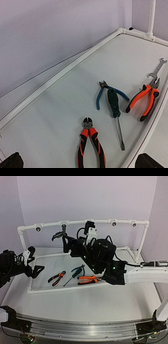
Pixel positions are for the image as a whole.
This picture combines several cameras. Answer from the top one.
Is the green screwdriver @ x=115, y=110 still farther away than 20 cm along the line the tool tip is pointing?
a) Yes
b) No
a
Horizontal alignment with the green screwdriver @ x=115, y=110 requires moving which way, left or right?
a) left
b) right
b
